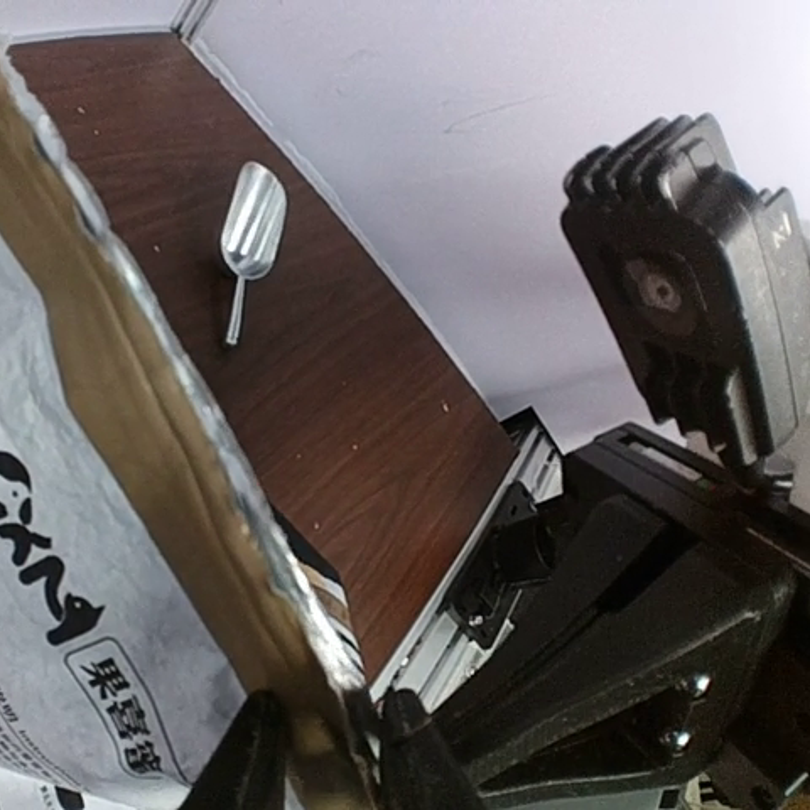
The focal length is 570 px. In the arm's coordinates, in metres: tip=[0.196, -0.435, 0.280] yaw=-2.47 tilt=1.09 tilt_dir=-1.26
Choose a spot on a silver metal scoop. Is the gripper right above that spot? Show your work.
Silver metal scoop: at (248, 237)
Going straight down, the gripper lands at: (332, 717)
Error right in the image ≈ 0.055 m (measured parallel to the ground, though from here the point appears left of the landing spot)
Error up in the image ≈ 0.370 m
Image right, in the arm's axes = (cos(yaw), sin(yaw)) = (cos(-2.47), sin(-2.47)) = (-0.783, -0.622)
Image up, in the arm's axes = (-sin(yaw), cos(yaw)) = (0.622, -0.783)
Move = error right × image right + error up × image up = 0.055 × (-0.783, -0.622) + 0.370 × (0.622, -0.783) = (0.187, -0.324) m
Target = tip + move = (0.196, -0.435) + (0.187, -0.324) = (0.383, -0.759) m
Distance to move = √(0.187² + (-0.324)²) = 0.374 m
Lined up (within 0.02 m)? 0.374 ≥ 0.02, so no
